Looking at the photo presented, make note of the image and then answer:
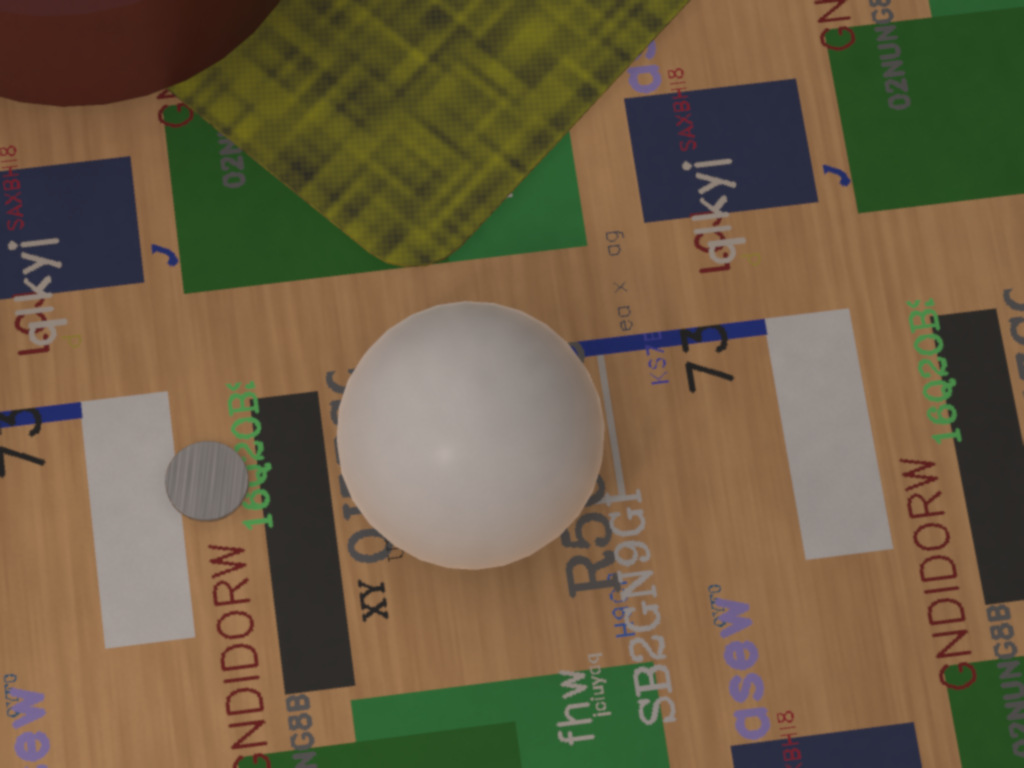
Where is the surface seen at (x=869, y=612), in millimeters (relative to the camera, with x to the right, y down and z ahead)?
(80, 51, 773)

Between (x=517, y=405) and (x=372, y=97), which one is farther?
(x=372, y=97)

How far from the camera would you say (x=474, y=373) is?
0.729m

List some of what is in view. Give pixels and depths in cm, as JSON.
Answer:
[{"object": "coin", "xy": [207, 481], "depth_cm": 77.8}]

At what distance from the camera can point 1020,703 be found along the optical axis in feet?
2.517

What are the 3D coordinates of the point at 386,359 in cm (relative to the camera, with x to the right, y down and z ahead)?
(-2.7, -0.5, 73.8)

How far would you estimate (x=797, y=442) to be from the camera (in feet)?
2.581

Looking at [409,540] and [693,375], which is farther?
[693,375]

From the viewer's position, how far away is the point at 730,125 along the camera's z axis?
813 mm

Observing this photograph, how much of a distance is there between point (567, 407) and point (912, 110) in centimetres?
13.5

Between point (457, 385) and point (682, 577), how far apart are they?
8.1cm

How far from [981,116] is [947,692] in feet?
0.460

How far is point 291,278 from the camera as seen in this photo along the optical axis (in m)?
0.797

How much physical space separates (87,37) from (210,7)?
3.0cm

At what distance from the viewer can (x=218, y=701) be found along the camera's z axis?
0.763 meters

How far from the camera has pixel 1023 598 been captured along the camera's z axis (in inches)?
30.53

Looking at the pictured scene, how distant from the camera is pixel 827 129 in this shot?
2.669 ft
